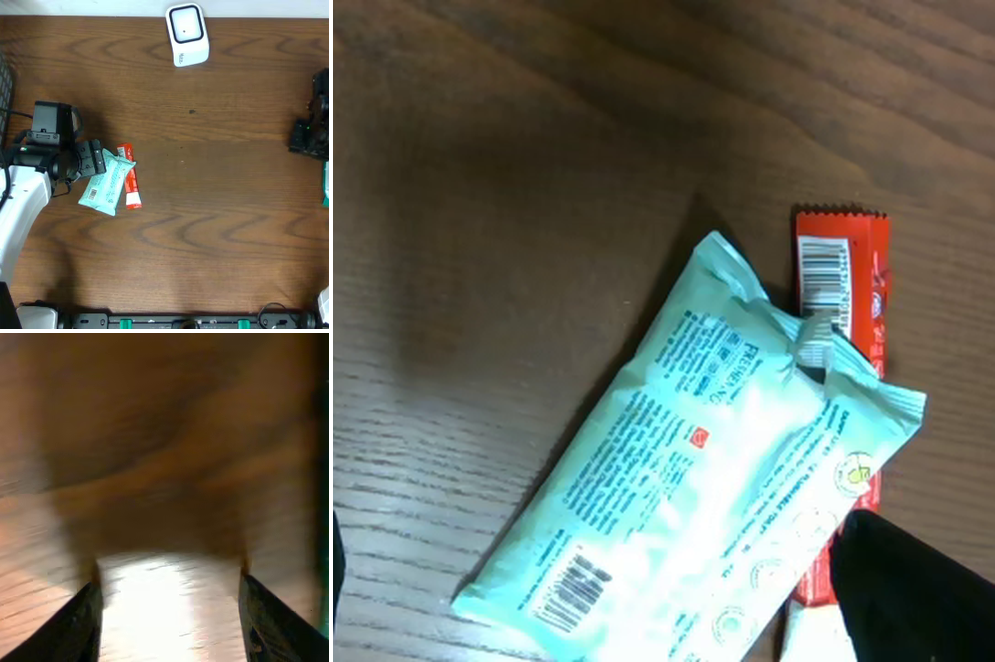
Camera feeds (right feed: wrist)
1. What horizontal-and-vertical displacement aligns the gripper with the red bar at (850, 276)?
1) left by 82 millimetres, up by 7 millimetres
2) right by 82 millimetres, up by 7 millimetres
2)
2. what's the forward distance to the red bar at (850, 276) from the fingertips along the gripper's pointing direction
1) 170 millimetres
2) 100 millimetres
2)
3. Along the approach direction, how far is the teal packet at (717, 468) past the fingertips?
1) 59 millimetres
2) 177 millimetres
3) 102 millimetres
1)
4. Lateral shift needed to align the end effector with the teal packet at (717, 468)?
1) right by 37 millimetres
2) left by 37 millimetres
1)
